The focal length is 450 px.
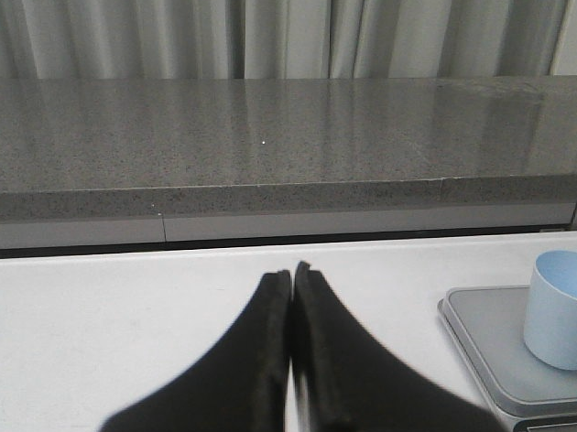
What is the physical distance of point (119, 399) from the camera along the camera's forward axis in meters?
0.410

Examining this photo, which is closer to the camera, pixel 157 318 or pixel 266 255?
pixel 157 318

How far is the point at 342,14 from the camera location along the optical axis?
1067 mm

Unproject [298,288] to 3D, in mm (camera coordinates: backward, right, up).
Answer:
(-110, 2, -18)

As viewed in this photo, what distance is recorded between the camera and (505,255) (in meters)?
0.611

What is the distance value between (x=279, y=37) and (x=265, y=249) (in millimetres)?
694

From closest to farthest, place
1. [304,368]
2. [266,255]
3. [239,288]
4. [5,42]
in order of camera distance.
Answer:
[304,368] → [239,288] → [266,255] → [5,42]

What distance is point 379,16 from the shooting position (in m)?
1.098

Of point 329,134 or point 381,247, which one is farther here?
point 329,134

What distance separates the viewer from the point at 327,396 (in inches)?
2.62

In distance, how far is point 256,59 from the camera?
3.651 ft

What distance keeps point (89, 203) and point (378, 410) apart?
0.571 meters

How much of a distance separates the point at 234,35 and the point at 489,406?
969 millimetres

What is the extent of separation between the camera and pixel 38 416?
0.394 m

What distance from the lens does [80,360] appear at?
17.62 inches

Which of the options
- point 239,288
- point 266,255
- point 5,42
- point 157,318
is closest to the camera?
point 157,318

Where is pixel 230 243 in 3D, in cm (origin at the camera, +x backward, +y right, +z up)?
(-62.5, -8.1, -3.9)

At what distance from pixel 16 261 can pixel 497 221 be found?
2.166 ft

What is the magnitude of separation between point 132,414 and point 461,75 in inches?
52.12

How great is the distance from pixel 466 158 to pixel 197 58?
0.749m

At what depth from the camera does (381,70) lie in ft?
3.908

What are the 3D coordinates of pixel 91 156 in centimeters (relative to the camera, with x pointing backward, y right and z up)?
(-65.2, -28.5, 8.6)

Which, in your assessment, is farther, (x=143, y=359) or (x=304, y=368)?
(x=143, y=359)
